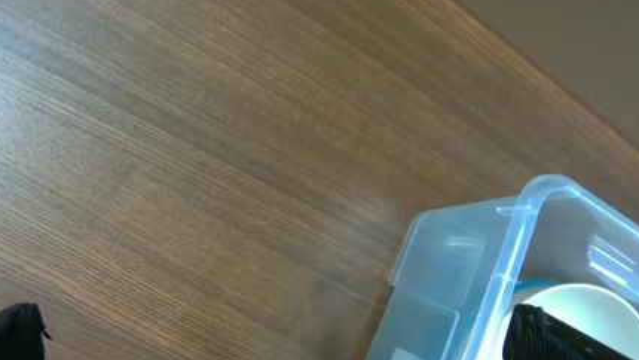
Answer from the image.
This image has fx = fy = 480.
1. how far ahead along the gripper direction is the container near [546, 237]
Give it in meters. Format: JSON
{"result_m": 0.210}
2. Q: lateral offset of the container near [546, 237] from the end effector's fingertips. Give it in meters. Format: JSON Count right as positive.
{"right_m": 0.190}
